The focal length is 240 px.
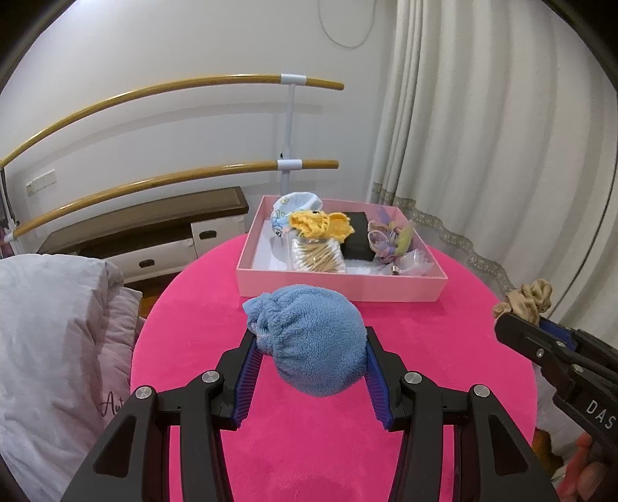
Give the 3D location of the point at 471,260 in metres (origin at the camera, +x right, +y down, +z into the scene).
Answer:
(0.811, -0.045, 1.028)

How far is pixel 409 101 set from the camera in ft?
3.555

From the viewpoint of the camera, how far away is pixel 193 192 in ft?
4.297

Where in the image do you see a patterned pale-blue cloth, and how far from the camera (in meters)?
[294, 209], 0.415 meters

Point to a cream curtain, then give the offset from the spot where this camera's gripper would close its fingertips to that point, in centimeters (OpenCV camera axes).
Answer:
(483, 155), offset (82.6, -57.9, 71.2)

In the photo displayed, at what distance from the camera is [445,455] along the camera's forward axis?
173 mm

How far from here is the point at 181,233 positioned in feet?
3.848

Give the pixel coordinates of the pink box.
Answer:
(340,288)

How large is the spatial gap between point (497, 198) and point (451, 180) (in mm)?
305

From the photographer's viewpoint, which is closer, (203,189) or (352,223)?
(352,223)

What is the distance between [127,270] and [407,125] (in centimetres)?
183.8

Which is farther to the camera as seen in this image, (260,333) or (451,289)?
(451,289)

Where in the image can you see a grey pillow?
(50,328)

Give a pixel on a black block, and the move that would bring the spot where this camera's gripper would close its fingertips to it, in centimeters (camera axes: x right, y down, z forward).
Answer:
(359, 236), offset (9.0, -9.4, 30.1)

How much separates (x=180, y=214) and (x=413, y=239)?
3.696 feet

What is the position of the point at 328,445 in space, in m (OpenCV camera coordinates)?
(0.018, 0.173, 0.193)

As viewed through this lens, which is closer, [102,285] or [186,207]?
[102,285]

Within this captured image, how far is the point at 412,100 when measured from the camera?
1080mm

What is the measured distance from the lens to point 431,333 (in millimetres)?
313

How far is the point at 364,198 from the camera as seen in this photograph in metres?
1.864

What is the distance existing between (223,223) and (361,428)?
1201 millimetres

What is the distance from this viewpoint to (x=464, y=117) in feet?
2.838
